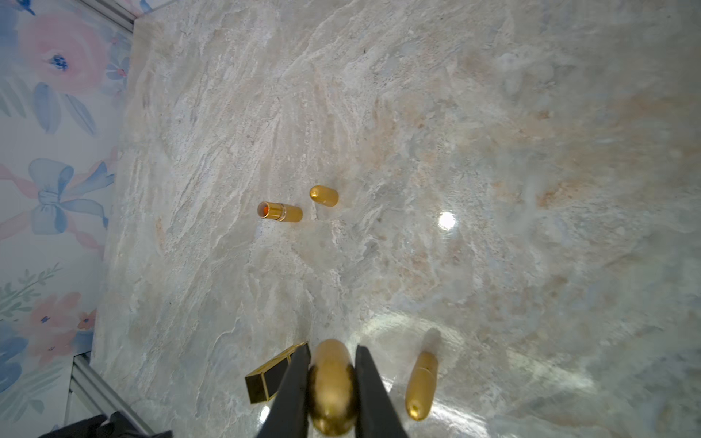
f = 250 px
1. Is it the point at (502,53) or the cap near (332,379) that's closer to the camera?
The cap near (332,379) is closer to the camera.
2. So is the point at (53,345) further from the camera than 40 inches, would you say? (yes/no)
No
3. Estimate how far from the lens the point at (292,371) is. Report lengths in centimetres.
It's about 7.9 centimetres away.
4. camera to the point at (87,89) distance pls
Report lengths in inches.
It's roughly 20.2 inches from the lens.
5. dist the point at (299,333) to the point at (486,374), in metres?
My estimate is 0.191 metres.
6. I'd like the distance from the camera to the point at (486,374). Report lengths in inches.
Its depth is about 8.1 inches.
